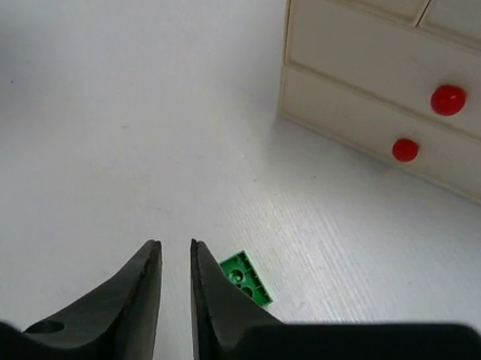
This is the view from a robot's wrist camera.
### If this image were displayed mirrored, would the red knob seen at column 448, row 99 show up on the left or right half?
left

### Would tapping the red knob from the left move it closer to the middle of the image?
no

